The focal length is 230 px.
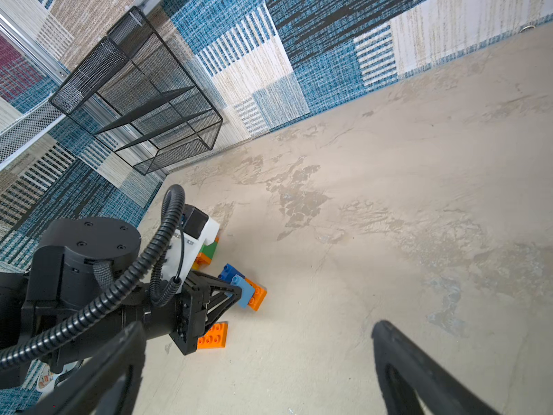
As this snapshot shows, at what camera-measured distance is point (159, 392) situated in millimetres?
362

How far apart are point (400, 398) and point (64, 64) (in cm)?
97.4

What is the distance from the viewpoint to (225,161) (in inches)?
28.02

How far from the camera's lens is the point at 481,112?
0.386 meters

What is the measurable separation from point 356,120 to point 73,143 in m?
0.822

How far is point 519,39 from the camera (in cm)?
43.7

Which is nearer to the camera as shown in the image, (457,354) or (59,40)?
(457,354)

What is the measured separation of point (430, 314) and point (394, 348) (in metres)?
0.230

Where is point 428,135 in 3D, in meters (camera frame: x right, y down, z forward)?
(0.250, -0.112, 0.407)

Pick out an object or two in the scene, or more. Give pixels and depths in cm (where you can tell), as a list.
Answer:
- light blue brick (246,294): 36.5 cm
- flat orange plate (213,336)

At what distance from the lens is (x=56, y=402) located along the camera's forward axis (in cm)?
5.6

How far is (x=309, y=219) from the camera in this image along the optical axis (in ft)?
1.389

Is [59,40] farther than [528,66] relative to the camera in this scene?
Yes

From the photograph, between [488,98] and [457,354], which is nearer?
[457,354]

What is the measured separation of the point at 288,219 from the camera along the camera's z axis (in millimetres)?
447

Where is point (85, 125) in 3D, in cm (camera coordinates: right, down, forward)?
(-62.8, -25.1, 71.5)

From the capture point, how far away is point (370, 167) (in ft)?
1.404

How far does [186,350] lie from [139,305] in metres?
0.069
